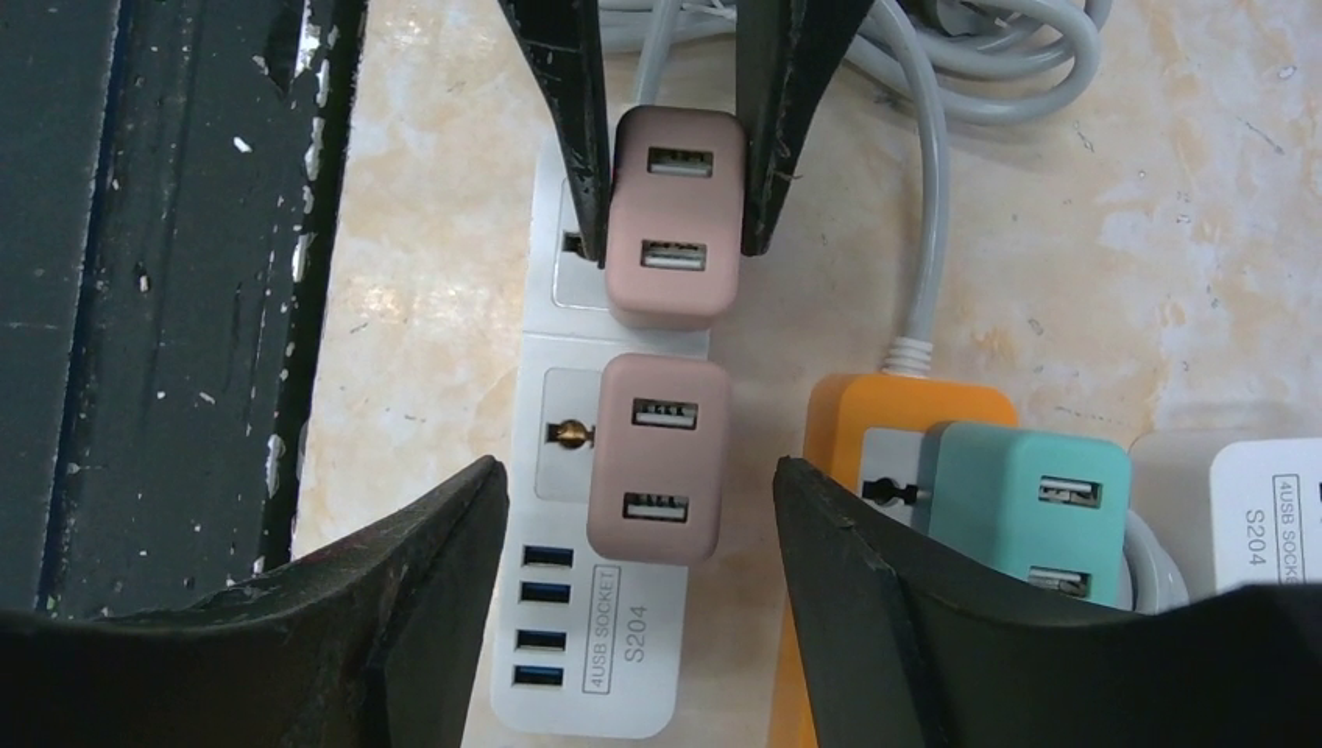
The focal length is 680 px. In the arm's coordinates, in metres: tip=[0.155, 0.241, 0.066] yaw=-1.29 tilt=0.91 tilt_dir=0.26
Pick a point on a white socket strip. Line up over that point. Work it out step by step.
White socket strip: at (585, 653)
Going straight down, the gripper lands at: (643, 471)
Offset right in the picture ≈ -0.013 m
Offset up in the picture ≈ -0.049 m
Picture right, in the arm's axes = (cos(yaw), sin(yaw)) = (cos(-1.29), sin(-1.29)) = (0.277, -0.961)
Picture up, in the arm's axes = (-sin(yaw), cos(yaw)) = (0.961, 0.277)
Move = offset right × picture right + offset up × picture up = -0.013 × (0.277, -0.961) + (-0.049) × (0.961, 0.277) = (-0.051, -0.001) m
Target = tip + move = (0.155, 0.241) + (-0.051, -0.001) = (0.104, 0.240) m
Distance to move = √((-0.051)² + (-0.001)²) = 0.051 m
Already lined up (within 0.02 m)? 0.051 ≥ 0.02, so no
